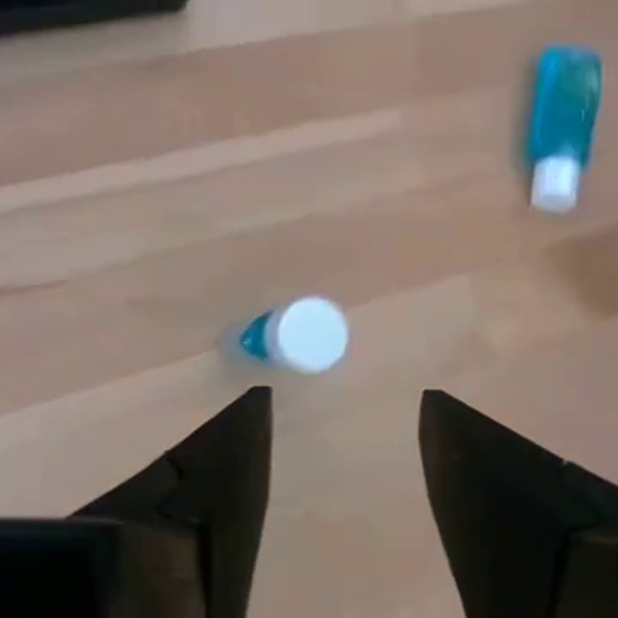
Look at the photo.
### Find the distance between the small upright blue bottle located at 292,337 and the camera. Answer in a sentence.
The camera sees the small upright blue bottle located at 292,337 at a depth of 16.9 cm.

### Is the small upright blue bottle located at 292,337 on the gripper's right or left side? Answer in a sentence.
Horizontally, the small upright blue bottle located at 292,337 is offset from the gripper to the left.

